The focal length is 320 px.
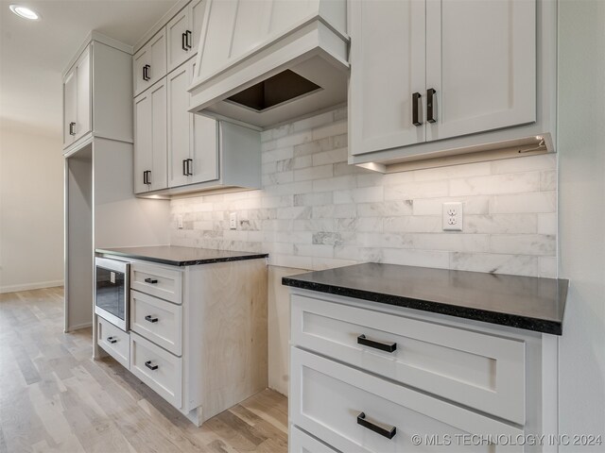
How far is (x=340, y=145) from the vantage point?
172cm

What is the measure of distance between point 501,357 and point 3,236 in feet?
22.3

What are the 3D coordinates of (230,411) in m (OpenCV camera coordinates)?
(-0.43, 1.09, 1.88)

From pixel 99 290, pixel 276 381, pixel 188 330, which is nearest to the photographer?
pixel 188 330

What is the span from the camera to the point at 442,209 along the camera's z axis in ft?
4.43

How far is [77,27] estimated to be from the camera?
8.33ft

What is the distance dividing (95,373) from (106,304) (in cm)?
51

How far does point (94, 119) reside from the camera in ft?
8.65

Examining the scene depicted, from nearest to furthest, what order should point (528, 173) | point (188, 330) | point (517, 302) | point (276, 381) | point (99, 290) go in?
1. point (517, 302)
2. point (528, 173)
3. point (188, 330)
4. point (276, 381)
5. point (99, 290)

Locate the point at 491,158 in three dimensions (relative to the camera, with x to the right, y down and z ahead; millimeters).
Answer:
(722, -262, 1216)

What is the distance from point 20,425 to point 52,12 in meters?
2.76

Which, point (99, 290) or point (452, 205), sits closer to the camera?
point (452, 205)

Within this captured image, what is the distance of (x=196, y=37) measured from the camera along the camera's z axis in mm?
2131

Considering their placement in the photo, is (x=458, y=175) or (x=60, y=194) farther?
(x=60, y=194)

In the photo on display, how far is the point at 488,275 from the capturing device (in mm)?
1194

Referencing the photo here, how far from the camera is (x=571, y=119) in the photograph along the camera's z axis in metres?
1.07

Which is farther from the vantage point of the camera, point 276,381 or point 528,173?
point 276,381

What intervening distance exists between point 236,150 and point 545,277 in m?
1.70

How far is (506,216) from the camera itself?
1.19m

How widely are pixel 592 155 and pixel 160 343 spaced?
2161 millimetres

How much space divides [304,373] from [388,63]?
1.14 m

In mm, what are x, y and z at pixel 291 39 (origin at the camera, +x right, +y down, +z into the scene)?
(-42, -733, 1240)

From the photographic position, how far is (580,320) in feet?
3.44
